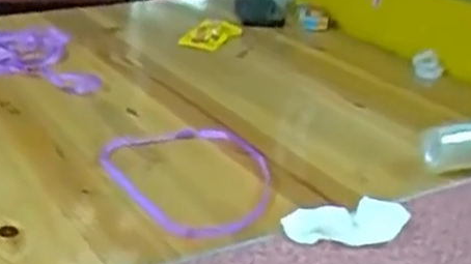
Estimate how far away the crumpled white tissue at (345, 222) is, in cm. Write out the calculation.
Edges: (284, 232), (410, 214)
Physical span ≈ 10.5 cm
Apparent span = √((410 − 284)² + (232 − 214)²) = 127 px
Focal length ≈ 700 px
Distance from the camera = focal length × physical span / apparent span = 700 × 10.5 / 127 = 57.9 cm
